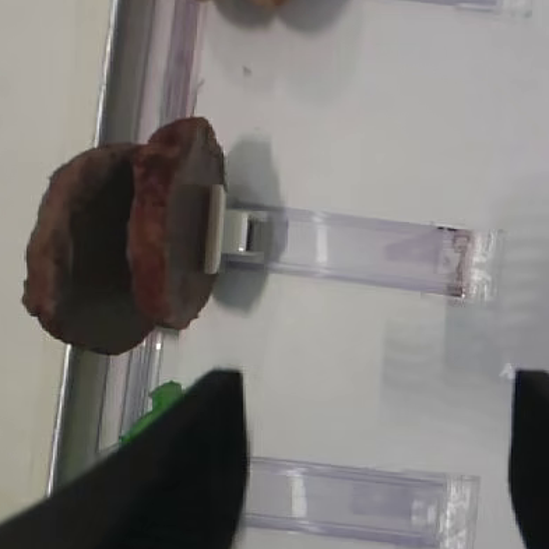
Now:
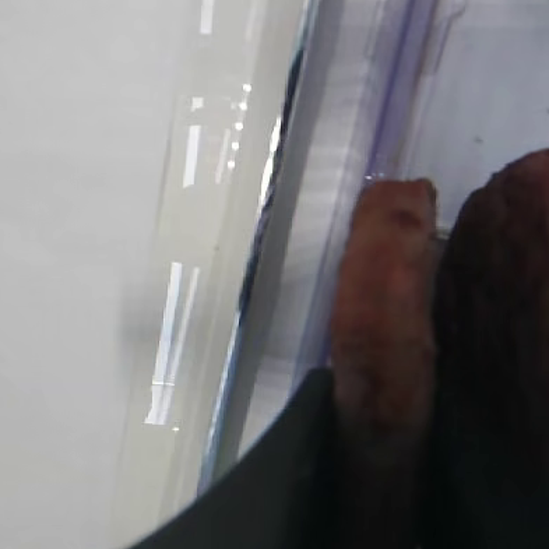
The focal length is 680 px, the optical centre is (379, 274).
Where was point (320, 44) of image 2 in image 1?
[132, 105]
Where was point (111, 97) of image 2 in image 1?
[34, 142]
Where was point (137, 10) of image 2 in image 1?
[45, 101]
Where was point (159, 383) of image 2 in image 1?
hidden
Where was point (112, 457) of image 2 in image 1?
[38, 334]
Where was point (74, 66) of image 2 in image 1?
[18, 130]
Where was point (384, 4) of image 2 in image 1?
[162, 84]
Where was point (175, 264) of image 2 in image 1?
hidden
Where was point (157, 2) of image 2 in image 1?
[54, 96]
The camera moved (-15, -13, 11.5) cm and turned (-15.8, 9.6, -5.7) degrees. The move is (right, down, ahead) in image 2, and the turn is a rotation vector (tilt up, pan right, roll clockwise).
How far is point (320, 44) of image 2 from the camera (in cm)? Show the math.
Match in image 1: (132, 105)
Lens distortion: small
With the camera's turn undone = (132, 105) rotated by (15.8, -9.6, 5.7) degrees = (-17, -178)
Shift in x = -17 - 320 = -337 px
Pixels from centre = -17 - 379 = -396 px
Depth = (focal length * move right - pixels from centre * move ahead) / shift = (680 * (-15) - (-396) * 11.5) / (-337) = (-10200 - (-4554)) / (-337) = -5646 / (-337) = 16.8 cm
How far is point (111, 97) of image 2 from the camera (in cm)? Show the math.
Match in image 1: (34, 142)
Lens distortion: small
With the camera's turn undone = (34, 142) rotated by (15.8, -9.6, 5.7) degrees = (-148, -149)
Shift in x = -148 - 111 = -259 px
Pixels from centre = -148 - 379 = -527 px
Depth = (focal length * move right - pixels from centre * move ahead) / shift = (680 * (-15) - (-527) * 11.5) / (-259) = (-10200 - (-6060.5)) / (-259) = -4139.5 / (-259) = 16.0 cm
